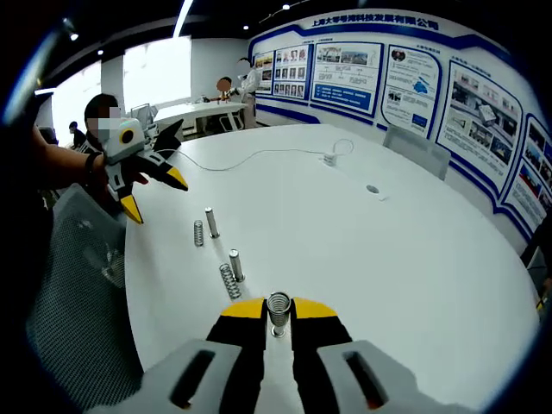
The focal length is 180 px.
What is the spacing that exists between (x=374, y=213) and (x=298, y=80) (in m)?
3.226

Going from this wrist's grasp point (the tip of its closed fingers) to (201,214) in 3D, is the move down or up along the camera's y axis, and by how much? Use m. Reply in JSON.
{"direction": "up", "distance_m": 0.059}

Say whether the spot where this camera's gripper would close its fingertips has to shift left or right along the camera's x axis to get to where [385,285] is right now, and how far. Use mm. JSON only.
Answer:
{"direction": "right", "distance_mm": 161}

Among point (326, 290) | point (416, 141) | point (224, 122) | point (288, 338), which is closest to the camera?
point (288, 338)

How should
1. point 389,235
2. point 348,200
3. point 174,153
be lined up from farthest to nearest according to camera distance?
point 174,153, point 348,200, point 389,235

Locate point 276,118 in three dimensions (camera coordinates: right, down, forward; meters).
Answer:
(-0.064, -2.041, 3.563)

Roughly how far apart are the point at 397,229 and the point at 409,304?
18.0 cm

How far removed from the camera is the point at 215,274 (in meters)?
0.240

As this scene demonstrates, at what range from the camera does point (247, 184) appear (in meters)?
0.431

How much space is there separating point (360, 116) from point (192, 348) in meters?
2.601

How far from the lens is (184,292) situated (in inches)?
8.24

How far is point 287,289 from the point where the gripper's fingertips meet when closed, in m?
0.114

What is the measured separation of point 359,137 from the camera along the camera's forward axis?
94.6cm

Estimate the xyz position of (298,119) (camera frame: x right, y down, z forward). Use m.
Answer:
(0.358, -1.725, 3.031)

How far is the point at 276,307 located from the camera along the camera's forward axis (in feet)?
0.378

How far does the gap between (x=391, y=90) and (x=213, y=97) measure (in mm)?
3873

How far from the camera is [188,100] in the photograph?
3.313 m

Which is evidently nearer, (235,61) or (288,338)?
(288,338)

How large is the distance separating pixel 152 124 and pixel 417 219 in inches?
147.90

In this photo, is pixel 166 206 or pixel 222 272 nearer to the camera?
pixel 222 272

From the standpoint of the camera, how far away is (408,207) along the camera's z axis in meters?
0.409

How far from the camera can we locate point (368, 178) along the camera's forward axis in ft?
1.688

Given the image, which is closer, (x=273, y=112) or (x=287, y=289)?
(x=287, y=289)

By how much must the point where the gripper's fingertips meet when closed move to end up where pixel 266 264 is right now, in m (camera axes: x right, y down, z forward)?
(-0.022, 0.014, 0.136)

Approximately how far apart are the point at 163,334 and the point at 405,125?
2384 millimetres

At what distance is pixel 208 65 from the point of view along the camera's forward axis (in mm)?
3035

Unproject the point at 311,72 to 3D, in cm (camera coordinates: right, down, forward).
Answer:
(52.7, -228.2, 228.5)
